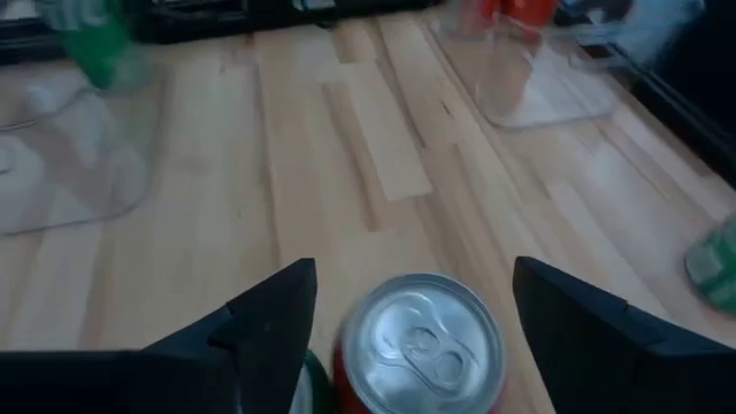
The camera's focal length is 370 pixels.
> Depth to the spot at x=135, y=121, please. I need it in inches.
15.0
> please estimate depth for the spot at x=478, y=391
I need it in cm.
11.9
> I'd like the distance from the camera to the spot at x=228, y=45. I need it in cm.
46.2
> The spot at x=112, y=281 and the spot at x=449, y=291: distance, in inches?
10.2
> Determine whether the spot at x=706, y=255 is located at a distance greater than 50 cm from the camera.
no
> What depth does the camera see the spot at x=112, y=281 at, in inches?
10.8
